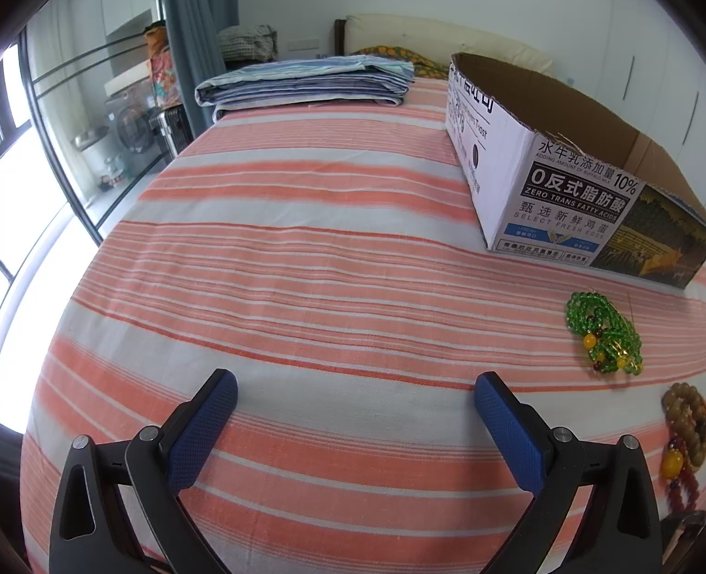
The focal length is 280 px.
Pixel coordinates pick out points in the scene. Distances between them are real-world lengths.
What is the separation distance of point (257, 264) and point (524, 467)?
15.4 cm

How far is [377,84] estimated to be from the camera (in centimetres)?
31.0

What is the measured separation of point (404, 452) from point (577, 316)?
119mm

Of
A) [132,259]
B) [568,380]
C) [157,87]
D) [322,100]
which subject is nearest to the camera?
[568,380]

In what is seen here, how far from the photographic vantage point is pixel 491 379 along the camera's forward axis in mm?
97

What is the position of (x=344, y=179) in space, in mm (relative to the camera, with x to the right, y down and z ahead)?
(-7, -80, 201)

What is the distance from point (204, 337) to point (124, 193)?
1738 millimetres

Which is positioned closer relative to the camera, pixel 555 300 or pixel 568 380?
pixel 568 380

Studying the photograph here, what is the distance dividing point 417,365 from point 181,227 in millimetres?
180

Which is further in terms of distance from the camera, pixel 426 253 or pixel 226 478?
pixel 426 253

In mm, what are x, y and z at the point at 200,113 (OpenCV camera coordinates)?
(-845, -971, 1195)

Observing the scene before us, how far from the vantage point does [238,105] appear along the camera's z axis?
13.08 inches

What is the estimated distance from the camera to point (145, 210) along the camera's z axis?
19.3 cm

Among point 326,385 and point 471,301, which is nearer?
point 326,385

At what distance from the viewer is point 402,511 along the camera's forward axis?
0.08 metres

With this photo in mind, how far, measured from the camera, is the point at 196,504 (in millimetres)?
76

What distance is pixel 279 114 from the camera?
31.1 cm

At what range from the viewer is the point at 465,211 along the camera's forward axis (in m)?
0.18

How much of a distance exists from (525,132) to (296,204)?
14.6cm

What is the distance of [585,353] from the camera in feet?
0.38

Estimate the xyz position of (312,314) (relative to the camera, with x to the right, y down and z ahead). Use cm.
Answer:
(-1.9, 1.3, 13.2)

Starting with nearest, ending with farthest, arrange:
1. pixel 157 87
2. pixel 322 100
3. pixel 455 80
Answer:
1. pixel 455 80
2. pixel 322 100
3. pixel 157 87

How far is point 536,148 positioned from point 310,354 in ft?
0.47
